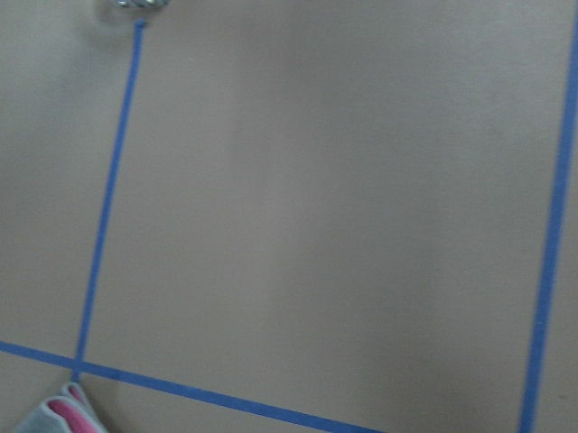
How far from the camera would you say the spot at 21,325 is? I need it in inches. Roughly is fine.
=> 17 inches
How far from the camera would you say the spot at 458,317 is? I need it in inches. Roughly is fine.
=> 13 inches
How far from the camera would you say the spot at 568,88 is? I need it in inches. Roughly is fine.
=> 13 inches
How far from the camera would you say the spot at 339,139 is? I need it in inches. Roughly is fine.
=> 14 inches
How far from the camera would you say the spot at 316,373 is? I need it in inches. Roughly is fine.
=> 14 inches
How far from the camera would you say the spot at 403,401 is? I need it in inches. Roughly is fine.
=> 13 inches
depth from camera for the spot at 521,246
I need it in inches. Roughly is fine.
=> 12 inches
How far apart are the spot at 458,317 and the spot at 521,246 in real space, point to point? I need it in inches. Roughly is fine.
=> 3 inches
